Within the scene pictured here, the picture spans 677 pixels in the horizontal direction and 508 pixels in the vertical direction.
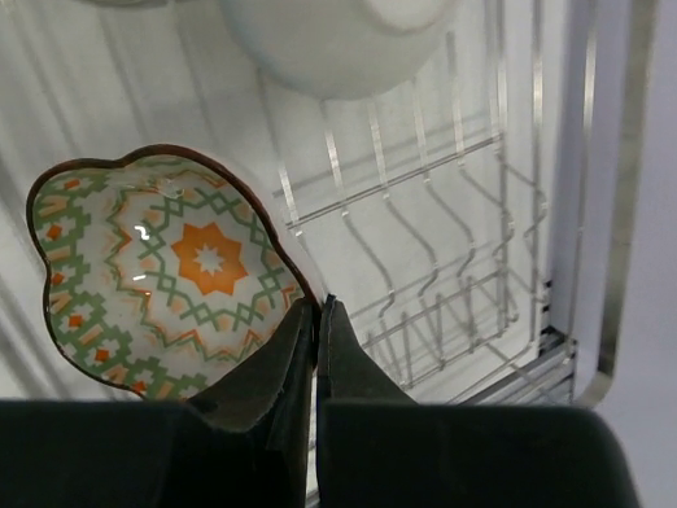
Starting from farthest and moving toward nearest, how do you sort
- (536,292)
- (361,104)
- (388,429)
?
1. (536,292)
2. (361,104)
3. (388,429)

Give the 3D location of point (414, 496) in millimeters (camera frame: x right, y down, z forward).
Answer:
(5, 15, 31)

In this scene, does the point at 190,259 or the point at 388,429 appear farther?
the point at 190,259

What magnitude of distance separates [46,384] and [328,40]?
0.747ft

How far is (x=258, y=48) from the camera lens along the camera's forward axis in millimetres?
221

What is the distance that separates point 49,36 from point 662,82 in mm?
389

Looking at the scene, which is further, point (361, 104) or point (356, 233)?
point (356, 233)

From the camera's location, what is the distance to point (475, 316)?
448 millimetres

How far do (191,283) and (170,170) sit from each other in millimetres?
39

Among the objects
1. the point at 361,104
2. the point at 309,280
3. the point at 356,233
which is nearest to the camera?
the point at 309,280

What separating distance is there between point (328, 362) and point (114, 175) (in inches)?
4.03

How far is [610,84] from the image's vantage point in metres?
0.393

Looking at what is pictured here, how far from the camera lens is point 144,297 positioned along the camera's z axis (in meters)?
0.173

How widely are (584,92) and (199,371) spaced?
1.261ft

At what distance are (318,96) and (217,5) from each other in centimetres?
7.3

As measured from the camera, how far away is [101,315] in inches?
6.70

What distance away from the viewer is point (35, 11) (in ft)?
0.696

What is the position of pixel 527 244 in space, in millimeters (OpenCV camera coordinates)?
(167, -9, 451)

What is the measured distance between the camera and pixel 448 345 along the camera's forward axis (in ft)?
1.450

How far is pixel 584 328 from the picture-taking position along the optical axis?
0.517m

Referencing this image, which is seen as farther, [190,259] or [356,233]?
[356,233]

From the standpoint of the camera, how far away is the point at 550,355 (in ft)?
1.782

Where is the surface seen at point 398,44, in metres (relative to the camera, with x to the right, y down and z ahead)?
(0.025, -0.086, 0.208)
